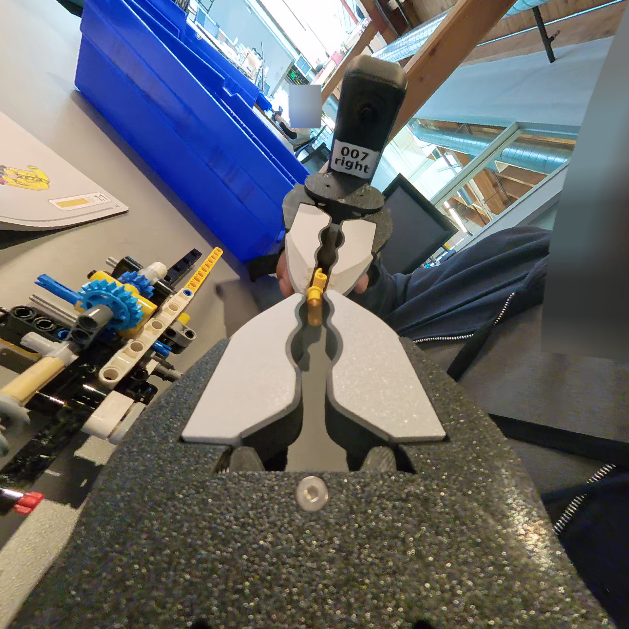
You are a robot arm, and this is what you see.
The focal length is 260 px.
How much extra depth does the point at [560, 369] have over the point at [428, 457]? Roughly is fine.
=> 6 inches
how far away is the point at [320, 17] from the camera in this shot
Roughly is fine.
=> 180 inches
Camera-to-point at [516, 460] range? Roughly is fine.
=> 2 inches
